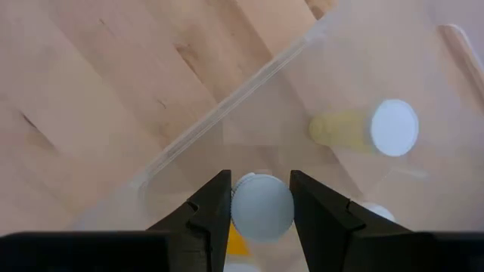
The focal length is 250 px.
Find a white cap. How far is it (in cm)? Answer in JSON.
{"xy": [393, 126], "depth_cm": 11.2}
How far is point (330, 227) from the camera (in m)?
0.069
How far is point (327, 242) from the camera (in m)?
0.071
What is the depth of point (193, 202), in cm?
7.3
